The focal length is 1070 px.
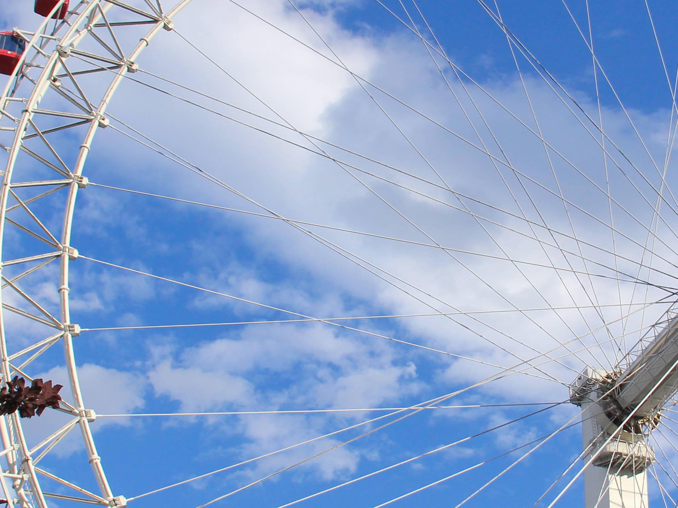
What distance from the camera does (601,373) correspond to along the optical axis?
47.6 feet

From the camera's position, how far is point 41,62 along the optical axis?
13963mm

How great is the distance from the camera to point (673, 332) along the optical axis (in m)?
13.3

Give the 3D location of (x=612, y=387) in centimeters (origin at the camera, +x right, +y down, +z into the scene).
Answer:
(372, 182, 1422)

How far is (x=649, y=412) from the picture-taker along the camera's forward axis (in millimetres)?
14012

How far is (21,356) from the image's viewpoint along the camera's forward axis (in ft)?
39.7

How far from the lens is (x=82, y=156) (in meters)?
13.5

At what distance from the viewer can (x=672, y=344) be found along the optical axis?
1335 cm

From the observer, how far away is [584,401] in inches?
575

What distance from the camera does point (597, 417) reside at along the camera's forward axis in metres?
14.4
